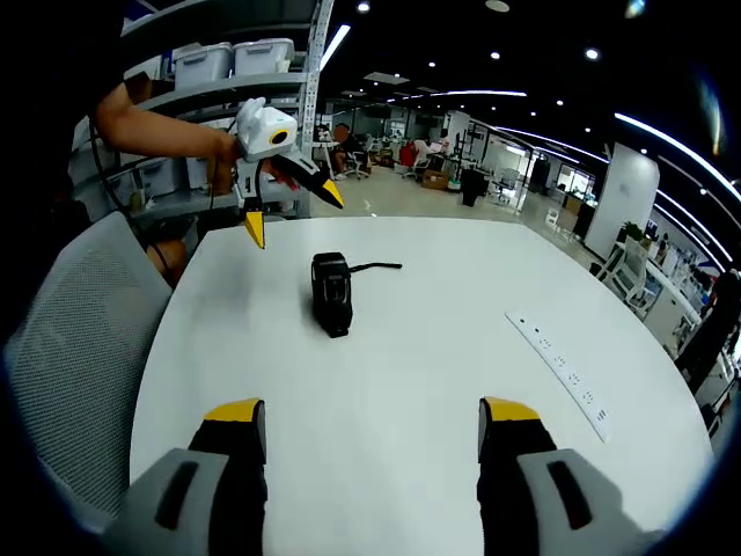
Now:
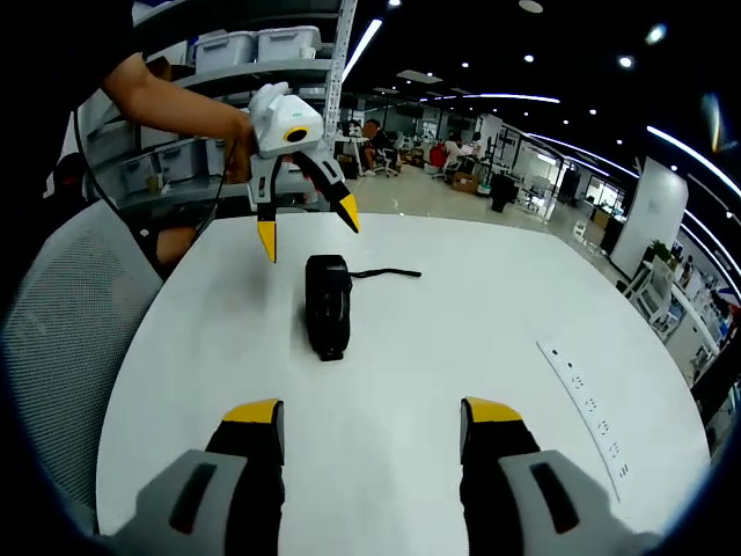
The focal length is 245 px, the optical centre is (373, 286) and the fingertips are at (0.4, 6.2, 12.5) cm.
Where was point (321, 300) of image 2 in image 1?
[331, 285]
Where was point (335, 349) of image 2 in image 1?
[341, 327]
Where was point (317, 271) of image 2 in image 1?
[321, 265]
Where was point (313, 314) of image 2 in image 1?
[322, 299]
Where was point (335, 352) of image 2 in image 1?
[342, 329]
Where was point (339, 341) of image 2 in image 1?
[345, 320]
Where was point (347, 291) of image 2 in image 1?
[349, 278]
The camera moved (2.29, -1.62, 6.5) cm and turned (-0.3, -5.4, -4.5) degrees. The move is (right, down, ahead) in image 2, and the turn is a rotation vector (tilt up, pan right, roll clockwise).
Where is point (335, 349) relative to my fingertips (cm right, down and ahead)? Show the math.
In image 1: (341, 327)
Lens distortion: small
Without the rotation = (341, 327) rotated by (0.3, 5.4, 4.5) degrees = (361, 324)
Disparity in x = 361 - 335 = 26 px
Pixels from centre = 361 - 373 = -12 px
Depth = (focal length * move right - pixels from centre * move ahead) / disparity = (245 * 2.29 - (-12) * 6.5) / 26 = (561.05 - (-78)) / 26 = 639.05 / 26 = 24.6 cm
Right of the camera: about -4.0 cm
Down from the camera: about 6.5 cm
Offset = (right, down, depth) - fingertips = (-4.0, 6.5, 24.6) - (0.4, 6.2, 12.5) = (-4.4, 0.3, 12.1) cm
Is that point where the fingertips would close? no
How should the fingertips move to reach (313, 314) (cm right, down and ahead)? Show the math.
In image 1: (322, 299)
Lens distortion: small
Without the rotation = (322, 299) rotated by (0.3, 5.4, 4.5) degrees = (345, 294)
Disparity in x = 345 - 313 = 32 px
Pixels from centre = 345 - 373 = -28 px
Depth = (focal length * move right - pixels from centre * move ahead) / disparity = (245 * 2.29 - (-28) * 6.5) / 32 = (561.05 - (-182)) / 32 = 743.05 / 32 = 23.2 cm
Right of the camera: about -5.9 cm
Down from the camera: about 2.7 cm
Offset = (right, down, depth) - fingertips = (-5.9, 2.7, 23.2) - (0.4, 6.2, 12.5) = (-6.3, -3.5, 10.7) cm
Is that point where the fingertips would close? no
